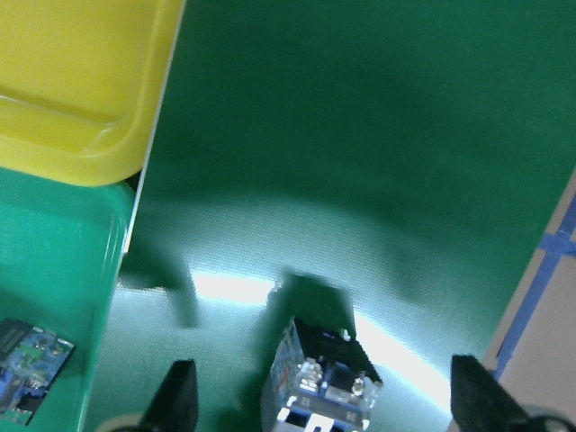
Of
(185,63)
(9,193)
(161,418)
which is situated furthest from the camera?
(9,193)

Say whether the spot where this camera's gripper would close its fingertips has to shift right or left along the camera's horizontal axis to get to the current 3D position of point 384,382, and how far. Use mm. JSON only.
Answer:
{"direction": "right", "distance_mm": 28}

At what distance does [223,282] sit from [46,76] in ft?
0.43

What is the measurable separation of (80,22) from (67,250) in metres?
0.11

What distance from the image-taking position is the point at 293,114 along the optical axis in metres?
0.14

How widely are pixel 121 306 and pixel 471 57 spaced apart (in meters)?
0.15

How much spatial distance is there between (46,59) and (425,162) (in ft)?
0.57

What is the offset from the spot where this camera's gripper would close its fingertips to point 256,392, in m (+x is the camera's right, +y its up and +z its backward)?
(-0.025, -0.015, -0.011)

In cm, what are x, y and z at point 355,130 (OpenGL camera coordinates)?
(2.3, 3.0, -14.6)

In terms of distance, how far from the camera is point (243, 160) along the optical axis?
0.15 meters

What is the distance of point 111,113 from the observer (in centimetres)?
20.0

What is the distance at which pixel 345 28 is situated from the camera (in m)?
0.14

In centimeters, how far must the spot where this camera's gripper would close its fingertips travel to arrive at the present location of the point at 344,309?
2.4

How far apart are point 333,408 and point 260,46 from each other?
0.398 ft

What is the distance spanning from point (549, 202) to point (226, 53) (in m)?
0.13

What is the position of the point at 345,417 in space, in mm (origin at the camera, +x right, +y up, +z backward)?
(18, -67, -139)

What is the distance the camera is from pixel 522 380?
273mm

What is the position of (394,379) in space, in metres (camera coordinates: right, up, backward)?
(0.044, -0.068, -0.174)

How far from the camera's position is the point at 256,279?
0.16 meters

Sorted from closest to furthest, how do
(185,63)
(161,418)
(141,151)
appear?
(161,418) < (185,63) < (141,151)

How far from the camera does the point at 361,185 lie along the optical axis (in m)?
0.15

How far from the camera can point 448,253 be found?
6.34 inches

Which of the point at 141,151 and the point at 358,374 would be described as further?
the point at 141,151

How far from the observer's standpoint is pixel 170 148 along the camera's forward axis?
0.14m

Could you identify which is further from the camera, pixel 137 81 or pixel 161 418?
pixel 137 81

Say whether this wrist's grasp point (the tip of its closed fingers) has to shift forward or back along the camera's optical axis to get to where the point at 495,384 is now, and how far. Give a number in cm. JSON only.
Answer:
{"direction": "back", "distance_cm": 3.7}
